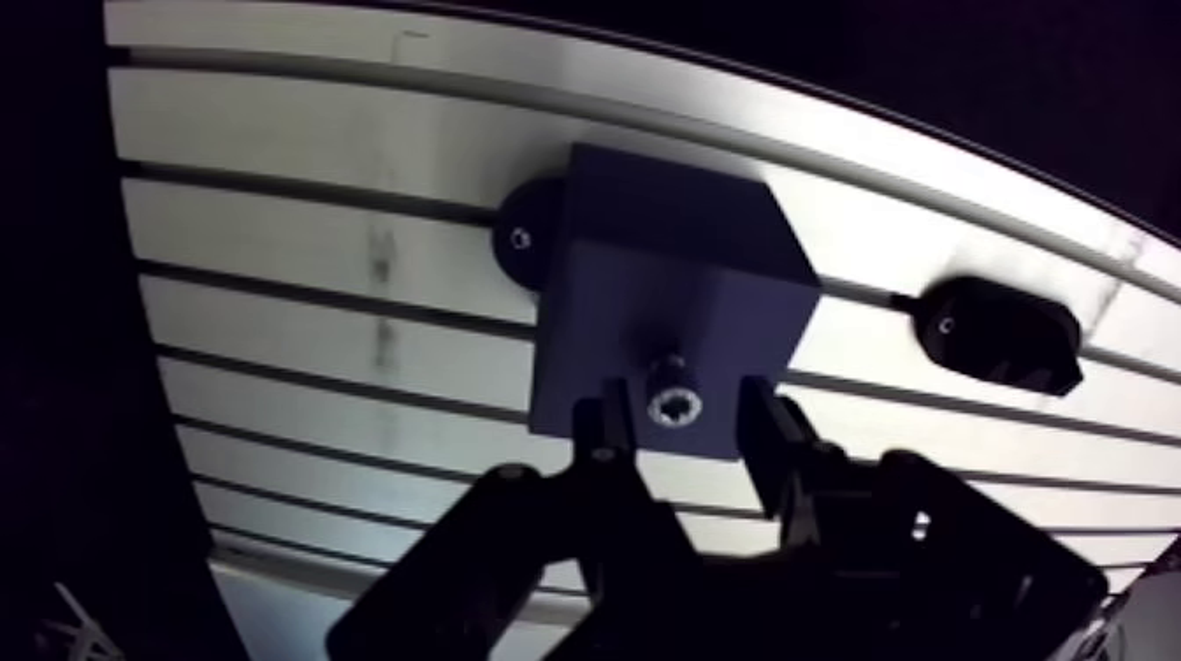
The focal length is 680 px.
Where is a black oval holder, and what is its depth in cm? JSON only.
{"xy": [999, 331], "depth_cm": 25.0}
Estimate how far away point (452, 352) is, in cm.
29.2
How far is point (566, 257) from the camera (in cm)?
18.1
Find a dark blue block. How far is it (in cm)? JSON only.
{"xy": [677, 264], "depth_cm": 18.1}
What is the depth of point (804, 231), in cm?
25.0
